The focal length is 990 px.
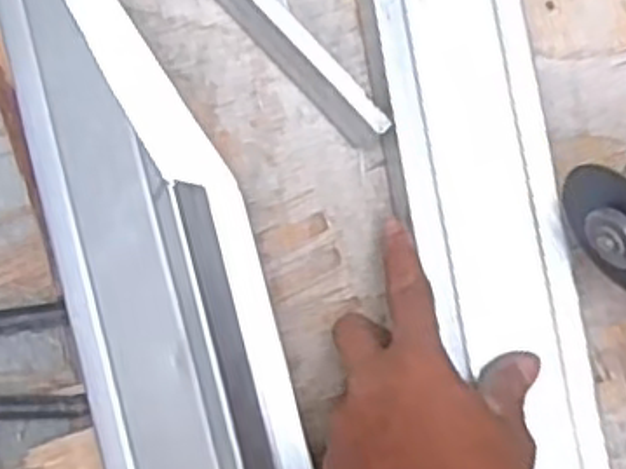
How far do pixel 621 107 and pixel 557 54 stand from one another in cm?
4.4

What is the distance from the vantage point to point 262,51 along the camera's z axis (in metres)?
0.525

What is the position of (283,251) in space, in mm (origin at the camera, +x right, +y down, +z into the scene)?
(-16, 9, 519)

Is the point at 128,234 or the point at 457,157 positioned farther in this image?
the point at 457,157

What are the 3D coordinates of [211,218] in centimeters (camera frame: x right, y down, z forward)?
(-4.9, -0.8, 47.3)

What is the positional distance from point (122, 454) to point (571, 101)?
30.4 centimetres

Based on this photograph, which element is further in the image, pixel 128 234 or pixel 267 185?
pixel 267 185

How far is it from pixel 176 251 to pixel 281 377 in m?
0.081

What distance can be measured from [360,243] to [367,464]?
0.137 m

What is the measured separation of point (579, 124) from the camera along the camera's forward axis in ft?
1.841

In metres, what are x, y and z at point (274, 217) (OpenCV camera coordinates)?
(-0.021, -0.009, 0.519)

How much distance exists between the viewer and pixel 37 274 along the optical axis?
1.671ft

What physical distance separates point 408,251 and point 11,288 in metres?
0.206

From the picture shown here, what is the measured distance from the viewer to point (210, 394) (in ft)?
1.448

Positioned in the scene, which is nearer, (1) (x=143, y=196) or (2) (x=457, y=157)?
(1) (x=143, y=196)

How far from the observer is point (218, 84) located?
52.0cm

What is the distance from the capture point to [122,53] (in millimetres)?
476

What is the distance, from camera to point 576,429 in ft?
1.673

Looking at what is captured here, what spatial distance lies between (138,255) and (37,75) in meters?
0.105

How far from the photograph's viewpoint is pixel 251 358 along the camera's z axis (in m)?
0.470

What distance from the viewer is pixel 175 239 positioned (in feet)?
1.475
